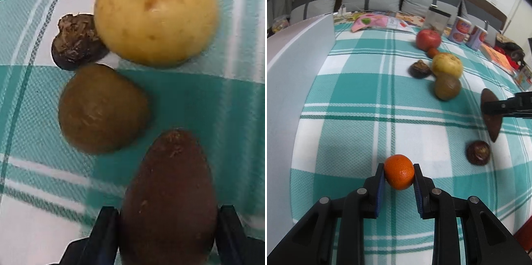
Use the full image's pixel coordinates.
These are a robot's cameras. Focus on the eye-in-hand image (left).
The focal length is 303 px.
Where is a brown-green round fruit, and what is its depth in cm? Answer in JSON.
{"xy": [103, 108], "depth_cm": 14.2}
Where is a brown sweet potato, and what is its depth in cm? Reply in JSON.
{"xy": [166, 216], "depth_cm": 10.3}
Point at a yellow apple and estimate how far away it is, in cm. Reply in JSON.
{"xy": [156, 11], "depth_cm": 13.5}
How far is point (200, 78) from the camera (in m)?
0.17
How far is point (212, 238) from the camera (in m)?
0.11
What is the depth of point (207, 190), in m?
0.11
